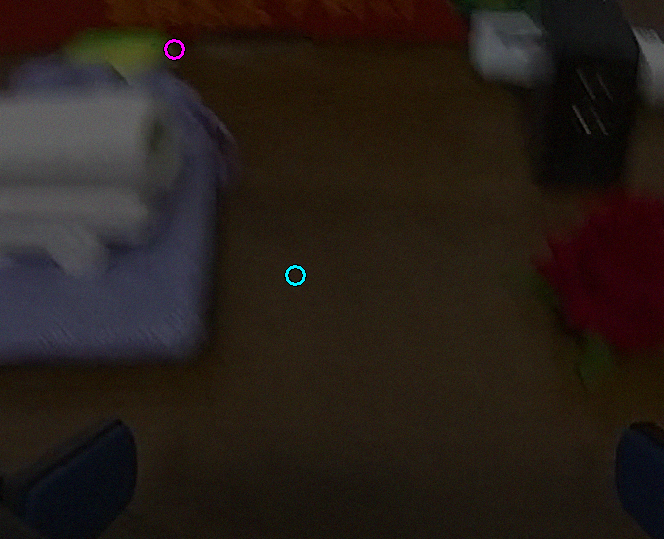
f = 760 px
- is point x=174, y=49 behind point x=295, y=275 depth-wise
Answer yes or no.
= Yes.
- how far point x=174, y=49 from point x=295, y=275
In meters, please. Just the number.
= 0.178
